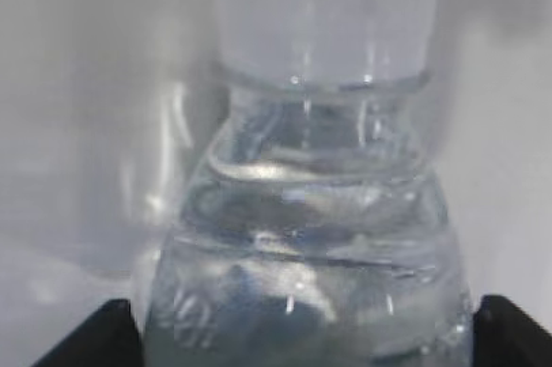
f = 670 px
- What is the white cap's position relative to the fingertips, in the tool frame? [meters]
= 0.01 to the right, 0.05 up, 0.02 forward
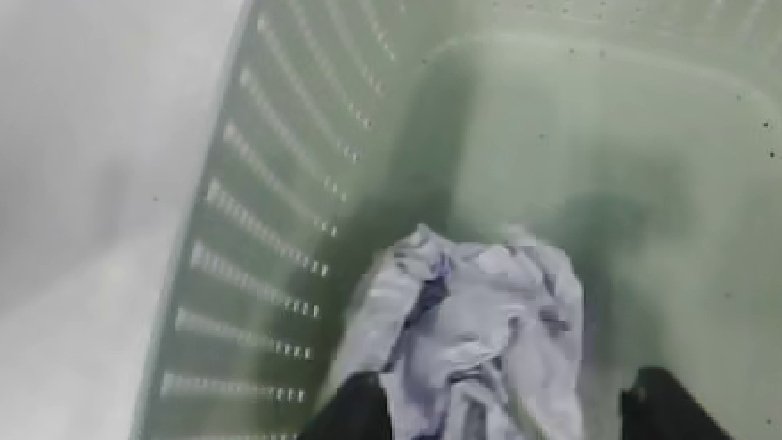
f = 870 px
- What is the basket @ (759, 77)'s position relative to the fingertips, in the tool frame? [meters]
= 0.08 to the right, 0.01 up, 0.14 forward
